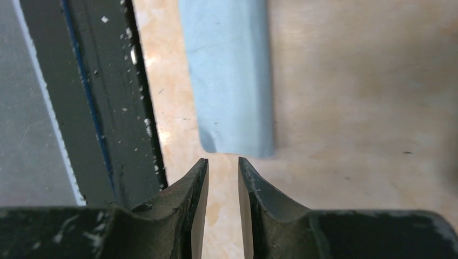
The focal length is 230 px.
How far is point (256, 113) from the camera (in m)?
0.176
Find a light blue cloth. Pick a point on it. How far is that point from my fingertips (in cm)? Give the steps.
Where the fingertips would meet: pixel (222, 163), depth: about 14.9 cm
Light blue cloth: pixel (224, 24), depth: about 16.6 cm
Ahead = object depth - fingertip depth = 16.6 - 14.9 = 1.7 cm
Right of the fingertips: about 0.1 cm
Down from the fingertips: about -9.7 cm
Distance = sqrt(ahead^2 + right^2 + down^2) = sqrt(1.7^2 + 0.1^2 + (-9.7)^2) = 9.8 cm
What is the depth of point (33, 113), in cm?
25.7
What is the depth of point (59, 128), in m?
0.249
